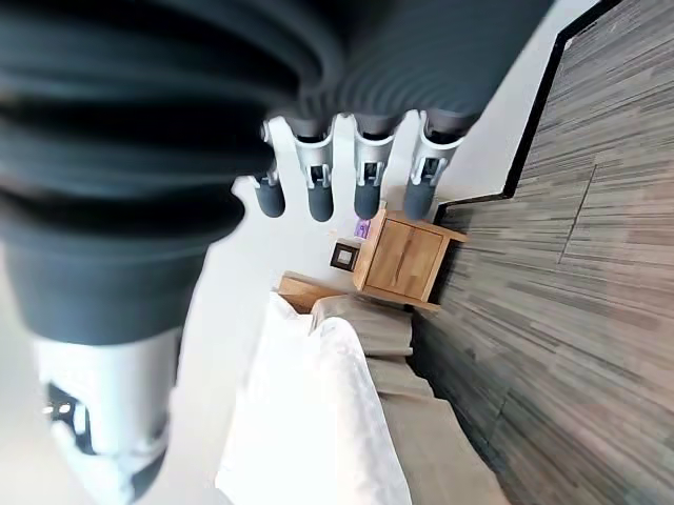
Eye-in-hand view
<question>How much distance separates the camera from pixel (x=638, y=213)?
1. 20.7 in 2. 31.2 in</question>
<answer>2. 31.2 in</answer>
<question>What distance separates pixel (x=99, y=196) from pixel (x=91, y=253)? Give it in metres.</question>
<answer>0.013 m</answer>
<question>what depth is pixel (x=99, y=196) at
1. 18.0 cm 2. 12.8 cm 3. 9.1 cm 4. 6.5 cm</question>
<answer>4. 6.5 cm</answer>
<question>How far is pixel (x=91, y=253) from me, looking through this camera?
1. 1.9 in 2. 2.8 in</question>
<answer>2. 2.8 in</answer>
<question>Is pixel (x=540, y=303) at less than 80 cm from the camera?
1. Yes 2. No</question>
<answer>2. No</answer>
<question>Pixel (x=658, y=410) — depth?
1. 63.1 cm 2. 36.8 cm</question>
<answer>1. 63.1 cm</answer>
